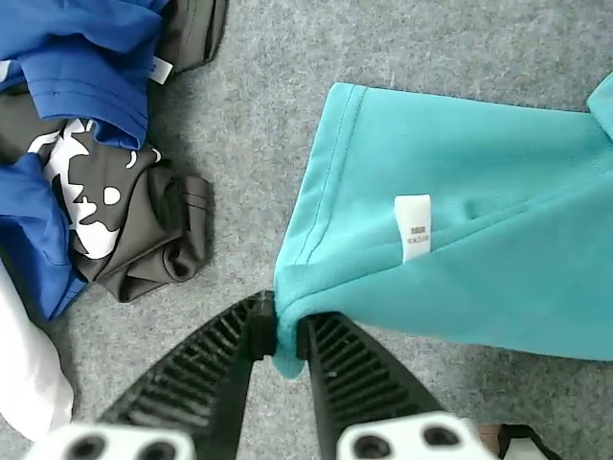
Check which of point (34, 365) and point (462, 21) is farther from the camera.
Point (34, 365)
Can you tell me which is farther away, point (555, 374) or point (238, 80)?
Point (238, 80)
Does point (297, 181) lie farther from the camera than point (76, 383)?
No
